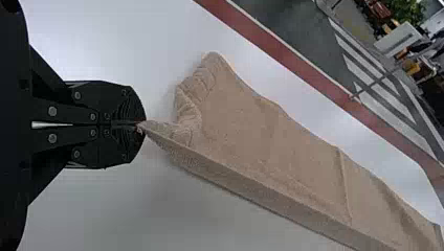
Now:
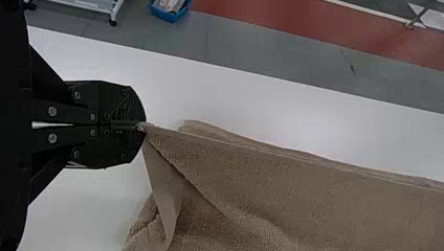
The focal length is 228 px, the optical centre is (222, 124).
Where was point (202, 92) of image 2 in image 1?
[235, 47]
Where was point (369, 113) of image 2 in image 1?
[321, 101]
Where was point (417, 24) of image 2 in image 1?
[356, 99]
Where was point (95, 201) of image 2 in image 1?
[178, 67]
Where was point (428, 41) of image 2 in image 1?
[361, 114]
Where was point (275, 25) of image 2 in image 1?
hidden
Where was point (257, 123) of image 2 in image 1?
[263, 76]
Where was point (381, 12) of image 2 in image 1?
[335, 80]
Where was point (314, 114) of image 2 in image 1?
[293, 87]
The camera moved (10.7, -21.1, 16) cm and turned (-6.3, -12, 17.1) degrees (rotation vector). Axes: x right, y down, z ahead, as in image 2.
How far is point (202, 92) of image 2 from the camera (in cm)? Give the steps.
In image 1: (235, 47)
Lens distortion: small
With the camera's turn undone = (235, 47) rotated by (6.3, 12, -17.1) degrees = (256, 8)
Parallax in y = 8 - 92 = -84 px
Pixels from centre = 8 - 124 = -116 px
Depth = (focal length * move down - pixels from centre * move ahead) / parallax = (228 * (-21.1) - (-116) * 16) / (-84) = (-4810.8 - (-1856)) / (-84) = -2954.8 / (-84) = 35.2 cm
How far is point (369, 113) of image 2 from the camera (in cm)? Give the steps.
In image 1: (321, 101)
Lens distortion: small
With the camera's turn undone = (321, 101) rotated by (6.3, 12, -17.1) degrees = (370, 31)
Parallax in y = 31 - 113 = -82 px
Pixels from centre = 31 - 124 = -93 px
Depth = (focal length * move down - pixels from centre * move ahead) / parallax = (228 * (-21.1) - (-93) * 16) / (-82) = (-4810.8 - (-1488)) / (-82) = -3322.8 / (-82) = 40.5 cm
